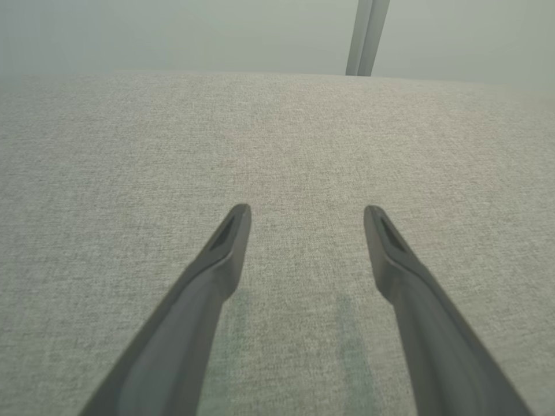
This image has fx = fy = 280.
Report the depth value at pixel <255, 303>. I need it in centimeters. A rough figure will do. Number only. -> 13
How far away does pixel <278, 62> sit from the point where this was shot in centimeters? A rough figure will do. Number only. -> 62
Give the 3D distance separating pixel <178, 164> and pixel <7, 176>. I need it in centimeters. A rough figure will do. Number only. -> 11
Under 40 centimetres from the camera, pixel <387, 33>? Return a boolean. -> False
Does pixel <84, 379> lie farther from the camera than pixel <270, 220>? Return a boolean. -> False
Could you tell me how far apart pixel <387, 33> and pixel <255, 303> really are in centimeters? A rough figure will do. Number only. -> 69
